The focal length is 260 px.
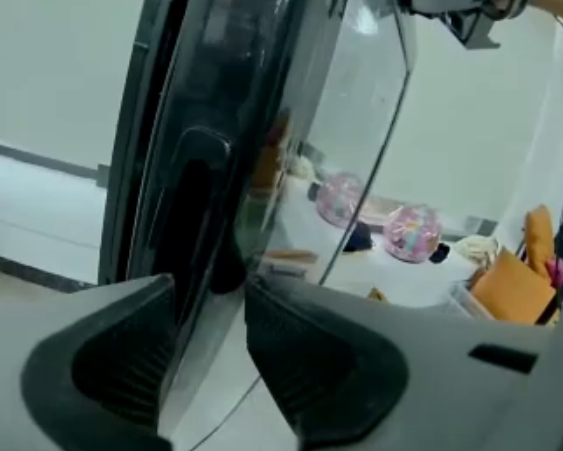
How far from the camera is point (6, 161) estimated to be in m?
0.706

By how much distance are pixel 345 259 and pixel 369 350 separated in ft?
3.916

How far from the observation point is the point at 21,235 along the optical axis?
680mm

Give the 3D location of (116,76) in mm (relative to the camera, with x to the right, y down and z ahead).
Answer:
(-556, -499, 686)

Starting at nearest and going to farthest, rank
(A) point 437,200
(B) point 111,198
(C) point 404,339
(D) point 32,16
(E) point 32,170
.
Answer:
(C) point 404,339 < (B) point 111,198 < (D) point 32,16 < (E) point 32,170 < (A) point 437,200

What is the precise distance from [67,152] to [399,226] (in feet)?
4.866

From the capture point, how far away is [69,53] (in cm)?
57.6

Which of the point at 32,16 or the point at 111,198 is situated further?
the point at 32,16

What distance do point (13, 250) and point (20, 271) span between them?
4.10 inches

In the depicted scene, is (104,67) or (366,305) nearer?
(366,305)

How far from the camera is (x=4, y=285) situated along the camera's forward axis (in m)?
0.719

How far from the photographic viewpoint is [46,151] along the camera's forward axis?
744 mm

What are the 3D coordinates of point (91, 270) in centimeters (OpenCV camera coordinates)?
(-66.9, 20.4, 83.3)

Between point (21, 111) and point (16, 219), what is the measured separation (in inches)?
16.85

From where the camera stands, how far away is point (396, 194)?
1.349 m

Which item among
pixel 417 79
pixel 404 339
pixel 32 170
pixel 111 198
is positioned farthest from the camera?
pixel 417 79

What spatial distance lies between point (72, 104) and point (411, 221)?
1526 millimetres

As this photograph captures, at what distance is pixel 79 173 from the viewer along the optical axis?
848 mm

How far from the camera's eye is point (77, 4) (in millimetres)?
491

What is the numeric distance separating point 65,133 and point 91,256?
484 mm

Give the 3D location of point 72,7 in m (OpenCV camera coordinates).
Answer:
(-0.667, -0.699, 0.490)

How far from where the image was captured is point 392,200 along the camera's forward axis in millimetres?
1357

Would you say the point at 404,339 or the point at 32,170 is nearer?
the point at 404,339
